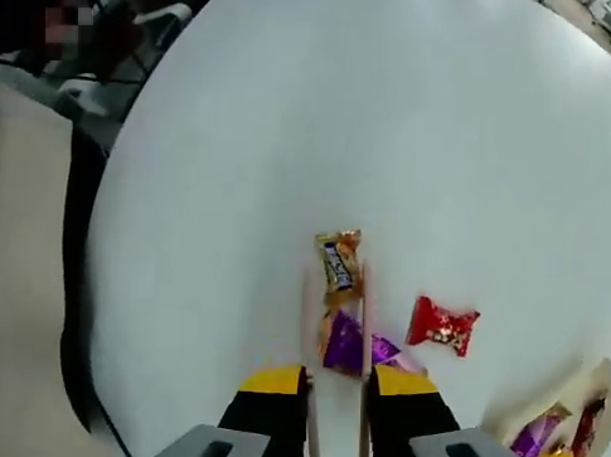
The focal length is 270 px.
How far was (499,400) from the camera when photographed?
0.12 meters

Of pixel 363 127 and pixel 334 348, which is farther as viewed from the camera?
pixel 363 127

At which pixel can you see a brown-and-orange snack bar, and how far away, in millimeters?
(338,262), 157 millimeters

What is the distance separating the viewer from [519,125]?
158mm

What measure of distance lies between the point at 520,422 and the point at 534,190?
175 millimetres

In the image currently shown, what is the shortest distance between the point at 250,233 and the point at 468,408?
19.8cm

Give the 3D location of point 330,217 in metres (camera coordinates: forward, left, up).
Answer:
(0.169, -0.016, 0.007)

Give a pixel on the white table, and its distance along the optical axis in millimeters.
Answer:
(436, 121), 170 millimeters

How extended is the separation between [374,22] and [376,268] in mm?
235

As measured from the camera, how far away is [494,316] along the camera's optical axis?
5.48 inches

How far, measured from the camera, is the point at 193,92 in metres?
0.21

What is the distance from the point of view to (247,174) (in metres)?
0.18

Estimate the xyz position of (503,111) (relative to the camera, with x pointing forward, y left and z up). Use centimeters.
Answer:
(16.3, -16.2, 10.3)

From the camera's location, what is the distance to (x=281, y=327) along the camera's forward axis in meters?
0.16

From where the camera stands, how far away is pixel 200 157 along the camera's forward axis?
0.19 m

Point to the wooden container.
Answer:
(590, 388)

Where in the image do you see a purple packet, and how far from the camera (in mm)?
(344, 343), 134 mm

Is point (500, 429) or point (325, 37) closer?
point (500, 429)

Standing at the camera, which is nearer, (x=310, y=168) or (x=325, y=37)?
(x=310, y=168)

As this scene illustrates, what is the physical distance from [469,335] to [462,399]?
52 millimetres

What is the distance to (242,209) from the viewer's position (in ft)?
0.59

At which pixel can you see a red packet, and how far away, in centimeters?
(442, 325), 13.6 centimeters
